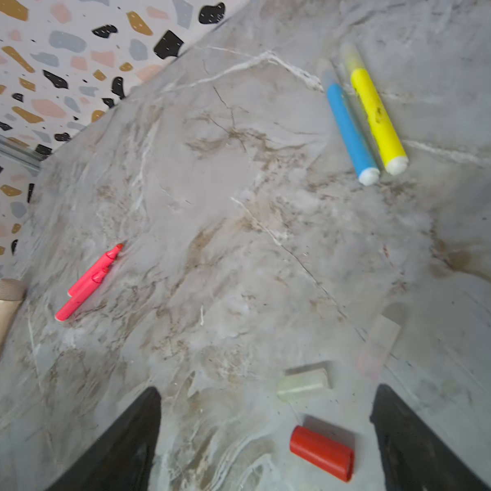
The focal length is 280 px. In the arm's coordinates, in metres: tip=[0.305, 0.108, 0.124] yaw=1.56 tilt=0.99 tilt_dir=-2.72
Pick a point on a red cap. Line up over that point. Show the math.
Red cap: pixel (331, 456)
Spot straight below the gripper: (358, 386)
Error right in the image ≈ -0.017 m
Error up in the image ≈ -0.035 m
Image right, in the arm's axes = (cos(yaw), sin(yaw)) = (cos(1.56), sin(1.56)) = (0.011, 1.000)
Image up, in the arm's axes = (-sin(yaw), cos(yaw)) = (-1.000, 0.011)
Move = error right * image right + error up * image up = -0.017 * (0.011, 1.000) + (-0.035) * (-1.000, 0.011) = (0.035, -0.017) m
Goal = tip + move = (0.305, 0.108) + (0.035, -0.017) = (0.340, 0.091) m
Distance to move = sqrt(0.035^2 + (-0.017)^2) = 0.039 m
Lined up to begin with (within 0.02 m)? 0.039 >= 0.02, so no
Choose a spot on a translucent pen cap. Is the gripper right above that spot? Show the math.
Translucent pen cap: pixel (350, 55)
Spot straight below the gripper: (358, 386)
Error right in the image ≈ 0.029 m (measured parallel to the ground, though from here the point appears left of the landing spot)
Error up in the image ≈ 0.253 m
Image right, in the arm's axes = (cos(yaw), sin(yaw)) = (cos(1.56), sin(1.56)) = (0.011, 1.000)
Image up, in the arm's axes = (-sin(yaw), cos(yaw)) = (-1.000, 0.011)
Move = error right * image right + error up * image up = 0.029 * (0.011, 1.000) + 0.253 * (-1.000, 0.011) = (-0.253, 0.032) m
Goal = tip + move = (0.305, 0.108) + (-0.253, 0.032) = (0.052, 0.140) m
Distance to move = sqrt((-0.253)^2 + 0.032^2) = 0.255 m
Lined up (within 0.02 m)? 0.255 >= 0.02, so no
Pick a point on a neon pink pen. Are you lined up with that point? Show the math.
Neon pink pen: pixel (88, 287)
Spot straight below the gripper: (358, 386)
Error right in the image ≈ -0.353 m
Error up in the image ≈ 0.103 m
Image right, in the arm's axes = (cos(yaw), sin(yaw)) = (cos(1.56), sin(1.56)) = (0.011, 1.000)
Image up, in the arm's axes = (-sin(yaw), cos(yaw)) = (-1.000, 0.011)
Move = error right * image right + error up * image up = -0.353 * (0.011, 1.000) + 0.103 * (-1.000, 0.011) = (-0.107, -0.352) m
Goal = tip + move = (0.305, 0.108) + (-0.107, -0.352) = (0.198, -0.244) m
Distance to move = sqrt((-0.107)^2 + (-0.352)^2) = 0.368 m
Lined up (within 0.02 m)? 0.368 >= 0.02, so no
